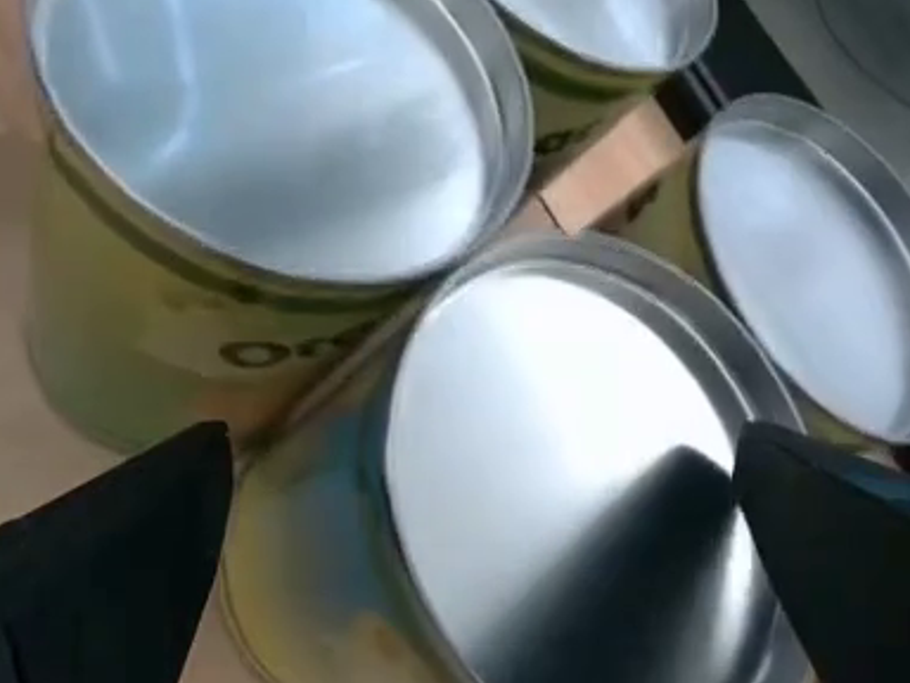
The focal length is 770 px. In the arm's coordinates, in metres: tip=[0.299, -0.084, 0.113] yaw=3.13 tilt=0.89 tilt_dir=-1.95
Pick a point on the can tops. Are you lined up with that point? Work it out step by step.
Can tops: pixel (584, 456)
Going straight down, the gripper lands at: (498, 448)
Error right in the picture ≈ 0.004 m
Error up in the picture ≈ -0.004 m
Picture right, in the arm's axes = (cos(yaw), sin(yaw)) = (cos(3.13), sin(3.13)) = (-1.000, 0.012)
Picture up, in the arm's axes = (-sin(yaw), cos(yaw)) = (-0.012, -1.000)
Move = error right × picture right + error up × picture up = 0.004 × (-1.000, 0.012) + (-0.004) × (-0.012, -1.000) = (-0.004, 0.004) m
Goal = tip + move = (0.299, -0.084) + (-0.004, 0.004) = (0.295, -0.080) m
Length of the move = √((-0.004)² + 0.004²) = 0.006 m
Lined up (within 0.02 m)? 0.006 < 0.02, so yes
